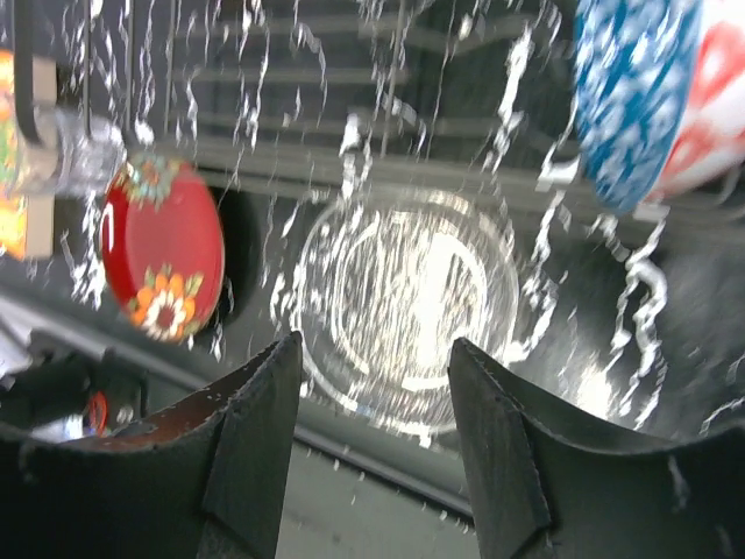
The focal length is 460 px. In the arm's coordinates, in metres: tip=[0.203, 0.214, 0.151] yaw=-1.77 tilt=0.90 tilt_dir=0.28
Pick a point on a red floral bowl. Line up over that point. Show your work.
Red floral bowl: at (161, 232)
Where the gripper would land: (494, 295)
Error right in the picture ≈ -0.285 m
Error up in the picture ≈ 0.042 m
Picture right, in the arm's axes = (cos(yaw), sin(yaw)) = (cos(-1.77), sin(-1.77)) = (-0.198, -0.980)
Picture up, in the arm's axes = (-sin(yaw), cos(yaw)) = (0.980, -0.198)
Move = error right · picture right + error up · picture up = -0.285 · (-0.198, -0.980) + 0.042 · (0.980, -0.198) = (0.098, 0.271) m
Target = tip + move = (0.203, 0.214) + (0.098, 0.271) = (0.301, 0.485) m
Distance to move = √(0.098² + 0.271²) = 0.288 m
Lined up before the move (within 0.02 m)? 0.288 ≥ 0.02, so no
